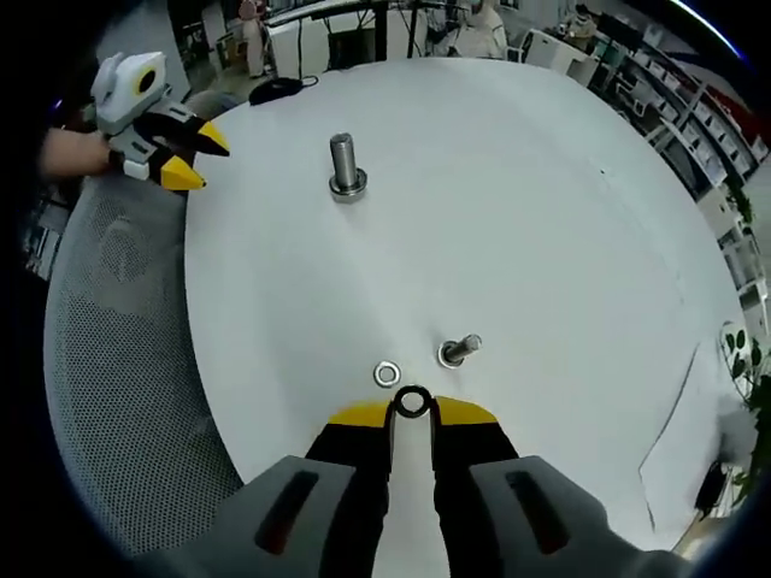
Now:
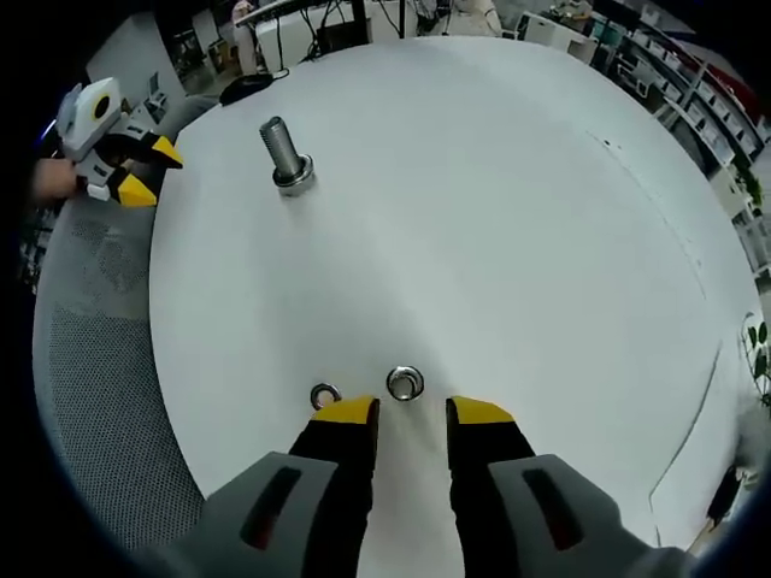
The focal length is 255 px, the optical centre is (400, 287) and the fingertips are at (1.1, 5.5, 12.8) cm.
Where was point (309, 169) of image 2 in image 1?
[363, 182]
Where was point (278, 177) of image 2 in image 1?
[336, 185]
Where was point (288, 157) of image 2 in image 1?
[348, 170]
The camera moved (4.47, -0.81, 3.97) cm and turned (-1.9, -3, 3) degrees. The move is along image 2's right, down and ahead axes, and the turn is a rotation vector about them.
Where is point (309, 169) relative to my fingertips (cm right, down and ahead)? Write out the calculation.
Same point in image 1: (363, 182)
Lens distortion: too large to triangulate
Depth ≈ 18.0 cm
Right of the camera ≈ -7.4 cm
Down from the camera ≈ -9.6 cm
Offset = (right, down, depth) − fingertips = (-7.4, -9.6, 18.0) − (1.1, 5.5, 12.8) = (-8.5, -15.1, 5.2) cm
Would the fingertips close on that exact spot? no
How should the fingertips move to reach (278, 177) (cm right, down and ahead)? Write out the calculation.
Same point in image 1: (336, 185)
Lens distortion: too large to triangulate
Depth ≈ 17.9 cm
Right of the camera ≈ -10.1 cm
Down from the camera ≈ -9.1 cm
Offset = (right, down, depth) − fingertips = (-10.1, -9.1, 17.9) − (1.1, 5.5, 12.8) = (-11.2, -14.6, 5.1) cm
Would the fingertips close on that exact spot? no
